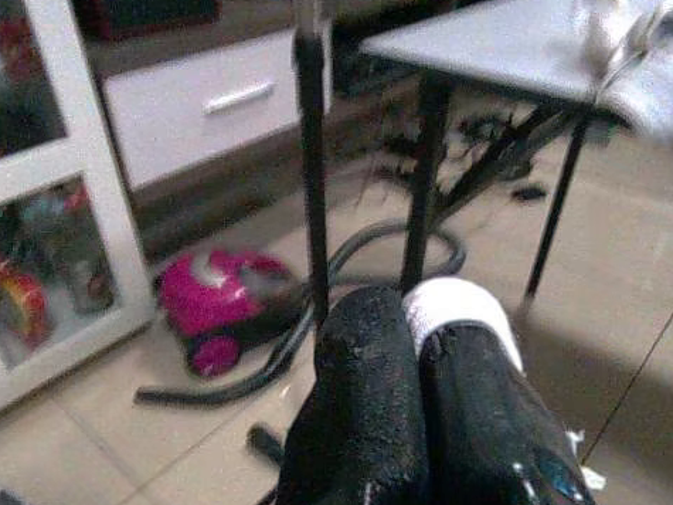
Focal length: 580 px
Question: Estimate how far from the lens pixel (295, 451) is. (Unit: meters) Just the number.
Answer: 0.066

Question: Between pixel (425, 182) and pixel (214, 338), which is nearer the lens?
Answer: pixel (425, 182)

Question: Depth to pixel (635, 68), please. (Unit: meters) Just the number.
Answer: 0.420

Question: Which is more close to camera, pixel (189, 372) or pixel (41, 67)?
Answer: pixel (41, 67)

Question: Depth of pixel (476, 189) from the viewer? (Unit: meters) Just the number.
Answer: 0.811

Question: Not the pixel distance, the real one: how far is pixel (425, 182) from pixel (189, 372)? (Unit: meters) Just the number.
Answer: 0.709

